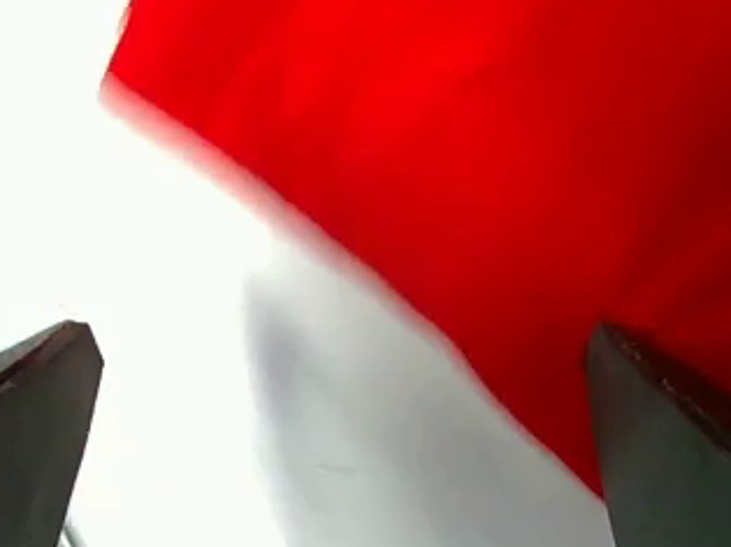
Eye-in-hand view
[INFO] range to point (x=107, y=309): 9.0 inches.
[INFO] estimated depth of point (x=507, y=216): 6.3 inches.
[INFO] closest between point (x=152, y=91) and point (x=720, y=355): Point (x=720, y=355).
[INFO] point (x=291, y=395) camera distance: 7.8 inches.
[INFO] camera-to-point (x=425, y=149) distance: 6.5 inches.
[INFO] point (x=432, y=128) z distance from camera: 6.4 inches.
[INFO] point (x=507, y=216) to point (x=425, y=149) dist: 0.8 inches.
